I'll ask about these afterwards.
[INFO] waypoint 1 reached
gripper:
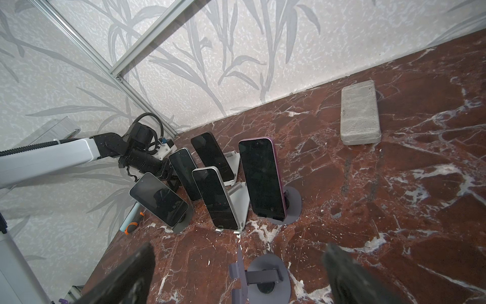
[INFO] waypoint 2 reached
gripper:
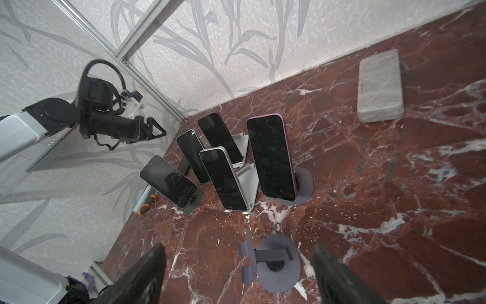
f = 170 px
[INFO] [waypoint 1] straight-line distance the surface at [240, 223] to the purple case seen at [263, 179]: 13.1 centimeters
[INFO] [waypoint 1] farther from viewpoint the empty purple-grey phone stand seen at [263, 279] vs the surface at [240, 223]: the surface at [240, 223]
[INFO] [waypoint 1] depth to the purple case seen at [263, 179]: 30.7 centimeters
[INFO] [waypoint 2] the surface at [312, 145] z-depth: 39.0 centimeters
